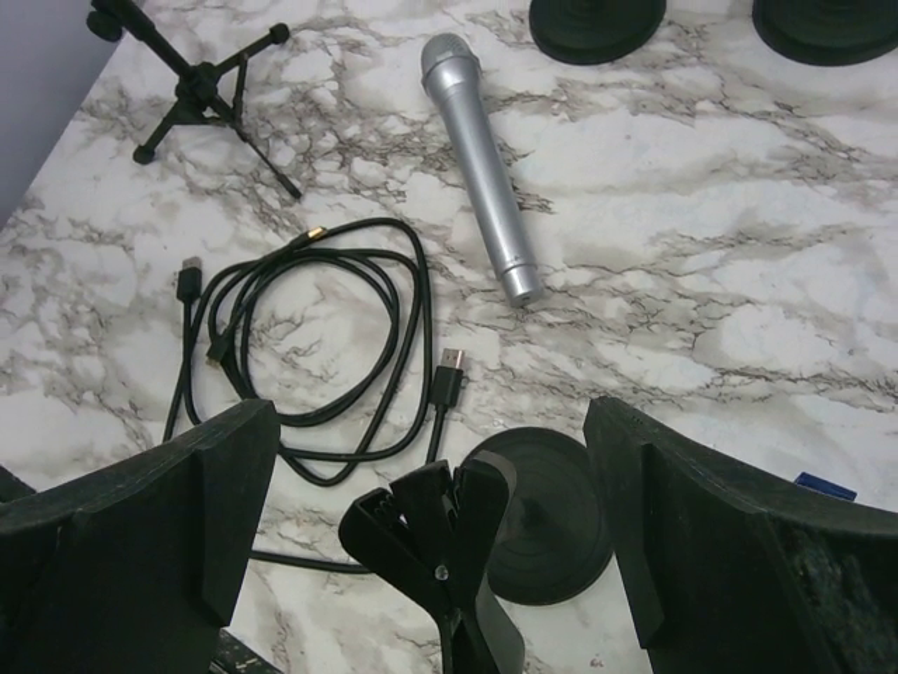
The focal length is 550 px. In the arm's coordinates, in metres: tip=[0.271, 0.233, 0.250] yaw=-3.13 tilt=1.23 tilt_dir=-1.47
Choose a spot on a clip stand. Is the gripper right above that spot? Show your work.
Clip stand: at (425, 537)
Where the gripper would land: (534, 484)
Offset right in the picture: about -0.005 m
Offset up in the picture: about -0.031 m
Picture right, in the arm's axes = (cos(yaw), sin(yaw)) = (cos(-3.13), sin(-3.13)) = (-1.000, -0.012)
Picture up, in the arm's axes = (-sin(yaw), cos(yaw)) = (0.012, -1.000)
Move = offset right * picture right + offset up * picture up = -0.005 * (-1.000, -0.012) + (-0.031) * (0.012, -1.000) = (0.005, 0.031) m
New position = tip + move = (0.271, 0.233) + (0.005, 0.031) = (0.276, 0.264) m
Distance to move = sqrt(0.005^2 + 0.031^2) = 0.031 m
Lined up (within 0.02 m)? 0.031 >= 0.02, so no
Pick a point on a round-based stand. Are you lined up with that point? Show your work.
Round-based stand: at (553, 546)
Where the gripper would land: (534, 484)
Offset right in the picture: about 0.010 m
Offset up in the picture: about -0.037 m
Picture right, in the arm's axes = (cos(yaw), sin(yaw)) = (cos(-3.13), sin(-3.13)) = (-1.000, -0.012)
Picture up, in the arm's axes = (-sin(yaw), cos(yaw)) = (0.012, -1.000)
Move = offset right * picture right + offset up * picture up = 0.010 * (-1.000, -0.012) + (-0.037) * (0.012, -1.000) = (-0.010, 0.037) m
New position = tip + move = (0.271, 0.233) + (-0.010, 0.037) = (0.261, 0.270) m
Distance to move = sqrt((-0.010)^2 + 0.037^2) = 0.038 m
Lined up (within 0.02 m)? 0.038 >= 0.02, so no
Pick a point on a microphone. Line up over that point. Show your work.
Microphone: at (451, 66)
Where the gripper would land: (534, 484)
Offset right in the picture: about -0.039 m
Offset up in the picture: about 0.312 m
Picture right, in the arm's axes = (cos(yaw), sin(yaw)) = (cos(-3.13), sin(-3.13)) = (-1.000, -0.012)
Picture up, in the arm's axes = (-sin(yaw), cos(yaw)) = (0.012, -1.000)
Move = offset right * picture right + offset up * picture up = -0.039 * (-1.000, -0.012) + 0.312 * (0.012, -1.000) = (0.043, -0.312) m
New position = tip + move = (0.271, 0.233) + (0.043, -0.312) = (0.314, -0.079) m
Distance to move = sqrt(0.043^2 + (-0.312)^2) = 0.315 m
Lined up to begin with (within 0.02 m)? 0.315 >= 0.02, so no
